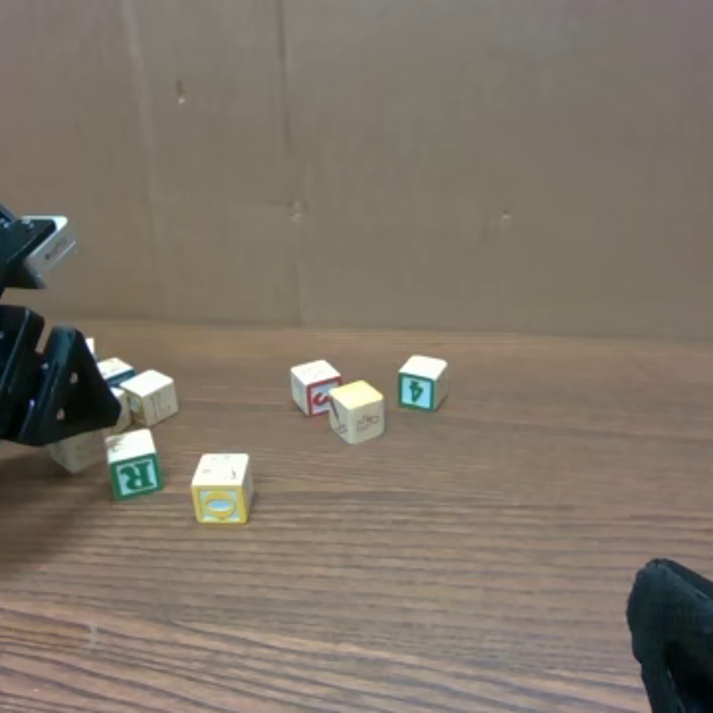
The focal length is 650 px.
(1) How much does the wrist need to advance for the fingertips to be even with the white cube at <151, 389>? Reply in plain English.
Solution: The approach depth from the fingertips to the white cube at <151, 389> is about 0.354 m.
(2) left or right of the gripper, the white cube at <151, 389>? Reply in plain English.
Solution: In this image, the white cube at <151, 389> sits on the gripper's left.
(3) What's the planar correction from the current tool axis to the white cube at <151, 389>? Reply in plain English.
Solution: Aligning the claw with the white cube at <151, 389> in the gripper's own frame takes 0.131 m to the left and 0.153 m down.
